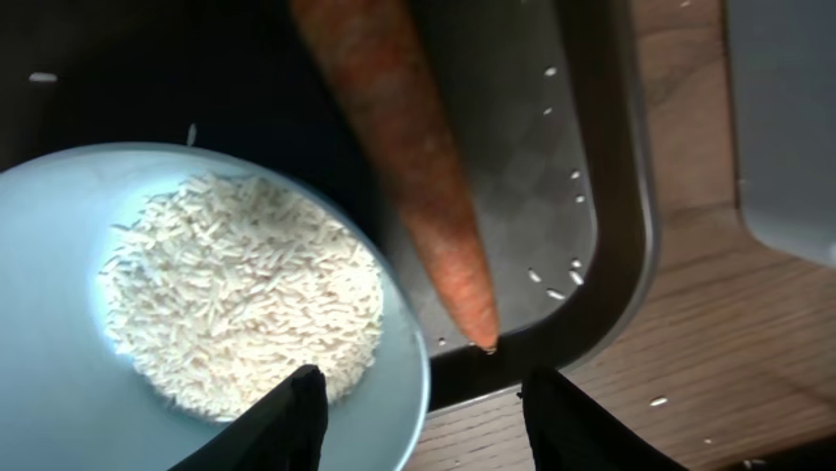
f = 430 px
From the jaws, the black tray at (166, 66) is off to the left as seen in the photo.
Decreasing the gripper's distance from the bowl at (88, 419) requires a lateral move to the left.
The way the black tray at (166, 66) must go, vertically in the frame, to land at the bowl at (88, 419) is down.
